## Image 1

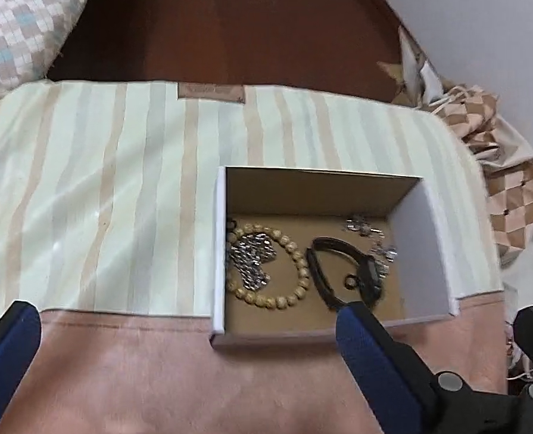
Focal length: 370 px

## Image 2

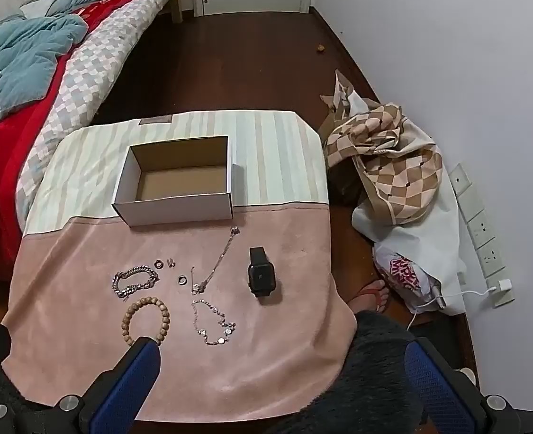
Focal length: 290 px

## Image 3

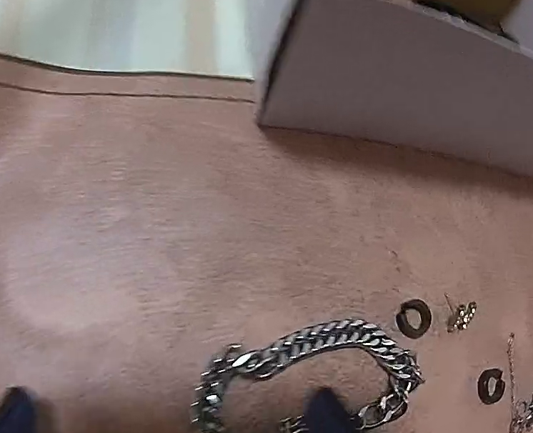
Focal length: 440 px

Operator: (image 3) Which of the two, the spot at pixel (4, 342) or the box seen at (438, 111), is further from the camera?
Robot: The box seen at (438, 111)
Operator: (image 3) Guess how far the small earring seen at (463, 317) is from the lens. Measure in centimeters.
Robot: Approximately 15.6 cm
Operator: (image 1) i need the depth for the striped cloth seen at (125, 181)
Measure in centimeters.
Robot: Approximately 31.2 cm
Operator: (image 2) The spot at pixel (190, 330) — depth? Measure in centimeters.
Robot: Approximately 37.2 cm
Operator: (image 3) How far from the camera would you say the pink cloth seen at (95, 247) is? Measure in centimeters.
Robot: Approximately 13.0 cm
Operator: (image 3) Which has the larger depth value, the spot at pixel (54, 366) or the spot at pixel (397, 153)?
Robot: The spot at pixel (397, 153)
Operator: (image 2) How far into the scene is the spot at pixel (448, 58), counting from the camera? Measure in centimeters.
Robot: Approximately 71.2 cm
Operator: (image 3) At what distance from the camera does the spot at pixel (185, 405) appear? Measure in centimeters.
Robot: Approximately 11.9 cm
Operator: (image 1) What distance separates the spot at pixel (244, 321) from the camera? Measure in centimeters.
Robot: Approximately 28.3 cm
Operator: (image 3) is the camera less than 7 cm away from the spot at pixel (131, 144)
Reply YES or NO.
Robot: NO
